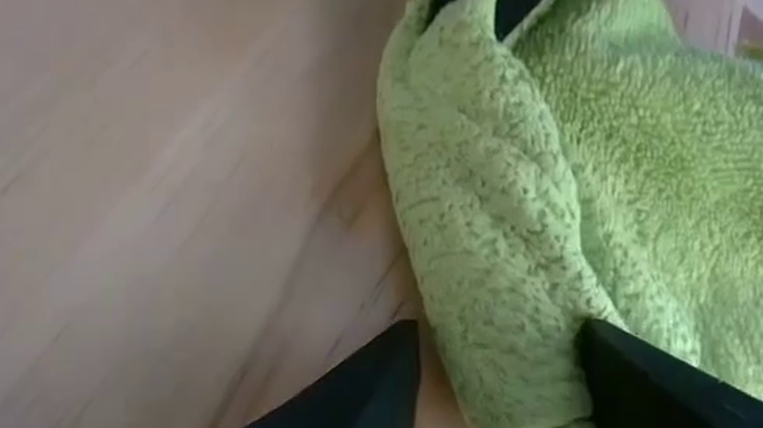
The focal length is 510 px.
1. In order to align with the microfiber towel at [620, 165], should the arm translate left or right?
right
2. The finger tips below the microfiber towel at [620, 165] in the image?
Yes.
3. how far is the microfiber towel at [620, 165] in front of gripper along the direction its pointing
About 4.0cm along the axis.
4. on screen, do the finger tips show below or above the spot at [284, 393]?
In the shot, the finger tips are above the spot at [284, 393].
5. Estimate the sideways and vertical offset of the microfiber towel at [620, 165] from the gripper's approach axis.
It's 3.5cm right and 3.1cm up in the gripper's frame.
